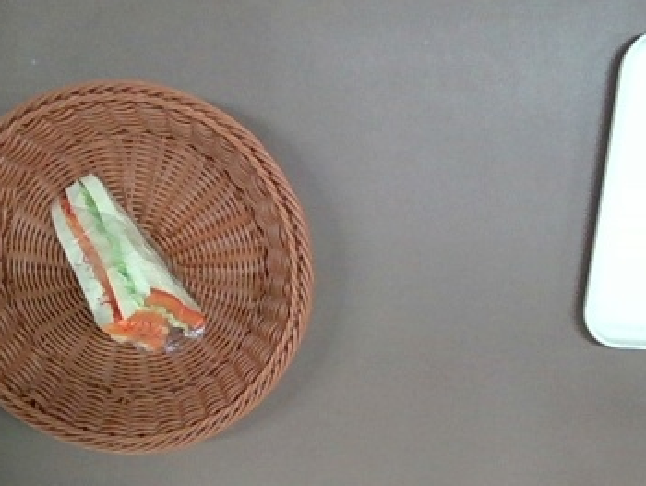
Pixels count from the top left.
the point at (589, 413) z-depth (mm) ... 638
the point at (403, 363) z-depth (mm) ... 625
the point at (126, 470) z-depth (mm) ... 623
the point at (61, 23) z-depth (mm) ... 586
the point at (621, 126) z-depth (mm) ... 614
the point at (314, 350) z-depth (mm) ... 621
